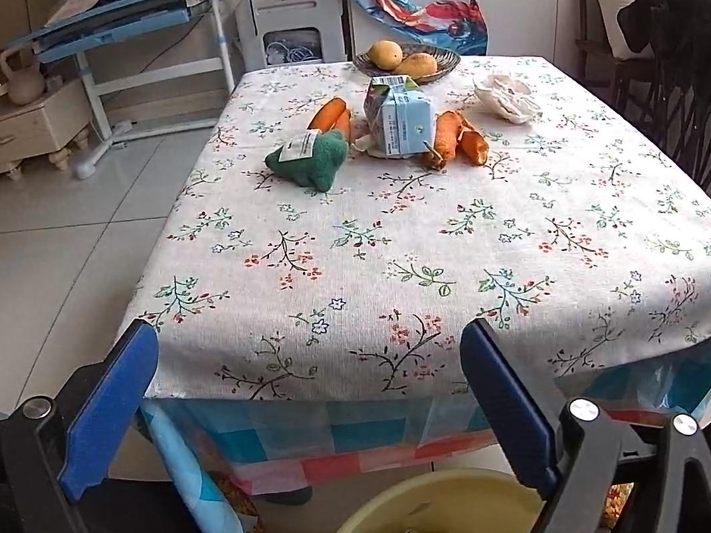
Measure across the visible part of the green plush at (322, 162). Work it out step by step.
Actual size ≈ 5.8 cm
Edges: (282, 177), (347, 154)
Apparent size = √((347 - 282)² + (177 - 154)²) = 69 px
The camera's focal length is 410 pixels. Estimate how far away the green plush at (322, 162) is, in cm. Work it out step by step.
Distance = focal length · actual size / apparent size = 410 · 5.8 / 69 = 34.5 cm
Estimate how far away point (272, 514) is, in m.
0.460
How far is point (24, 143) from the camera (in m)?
1.361
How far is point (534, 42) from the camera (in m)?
1.259
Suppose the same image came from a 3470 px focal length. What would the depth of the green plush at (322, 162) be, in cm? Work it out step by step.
Distance = focal length · actual size / apparent size = 3470 · 5.8 / 69 = 291.7 cm
